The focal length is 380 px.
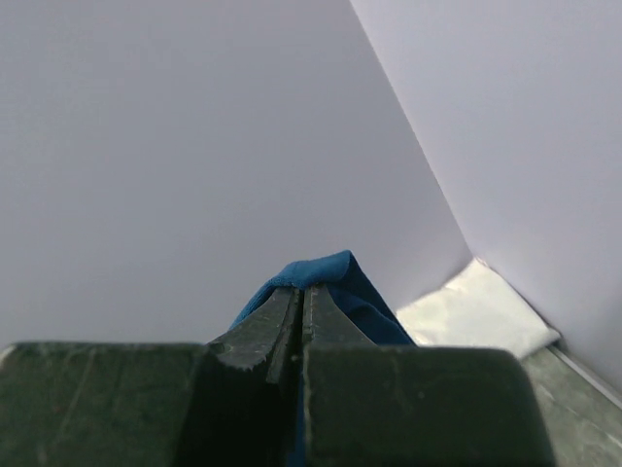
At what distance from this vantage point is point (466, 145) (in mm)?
554

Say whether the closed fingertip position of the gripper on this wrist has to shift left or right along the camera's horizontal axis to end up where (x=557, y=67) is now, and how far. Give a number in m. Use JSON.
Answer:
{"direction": "right", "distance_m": 0.208}

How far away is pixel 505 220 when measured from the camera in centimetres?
59.3

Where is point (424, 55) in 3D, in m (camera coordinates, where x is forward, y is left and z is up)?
(0.500, -0.139, 0.231)

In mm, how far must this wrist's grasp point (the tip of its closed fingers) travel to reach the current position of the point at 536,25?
313

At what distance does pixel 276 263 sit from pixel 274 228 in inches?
2.95

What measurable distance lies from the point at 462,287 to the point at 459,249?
0.084 m

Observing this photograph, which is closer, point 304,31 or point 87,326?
point 304,31

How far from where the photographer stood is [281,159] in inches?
25.83

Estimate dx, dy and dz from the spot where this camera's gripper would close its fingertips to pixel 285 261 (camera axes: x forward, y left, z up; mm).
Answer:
(598, 60, -39)

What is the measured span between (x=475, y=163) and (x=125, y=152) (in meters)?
0.529

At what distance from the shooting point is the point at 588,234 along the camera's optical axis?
427 mm

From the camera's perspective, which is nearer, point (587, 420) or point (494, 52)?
point (494, 52)

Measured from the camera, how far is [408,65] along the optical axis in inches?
21.90

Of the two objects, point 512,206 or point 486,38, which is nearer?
point 486,38

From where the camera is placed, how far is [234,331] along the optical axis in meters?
0.088

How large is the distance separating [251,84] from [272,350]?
577mm

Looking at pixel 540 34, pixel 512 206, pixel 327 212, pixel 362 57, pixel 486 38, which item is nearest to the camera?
pixel 540 34

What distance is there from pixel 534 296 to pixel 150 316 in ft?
2.330

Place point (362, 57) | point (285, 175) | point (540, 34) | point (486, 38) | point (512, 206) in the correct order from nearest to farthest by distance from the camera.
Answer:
point (540, 34)
point (486, 38)
point (512, 206)
point (362, 57)
point (285, 175)

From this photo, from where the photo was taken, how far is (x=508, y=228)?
604mm

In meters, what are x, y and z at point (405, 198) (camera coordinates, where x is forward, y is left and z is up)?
(0.757, -0.172, 0.064)

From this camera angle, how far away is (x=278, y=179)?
2.204ft

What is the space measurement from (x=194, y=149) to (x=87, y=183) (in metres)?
0.170

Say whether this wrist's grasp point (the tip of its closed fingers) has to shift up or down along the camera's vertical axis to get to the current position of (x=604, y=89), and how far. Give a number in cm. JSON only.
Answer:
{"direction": "up", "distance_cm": 12.9}

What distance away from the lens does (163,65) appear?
540 mm

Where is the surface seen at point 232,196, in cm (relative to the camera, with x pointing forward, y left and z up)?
(66.2, 14.9, 6.1)
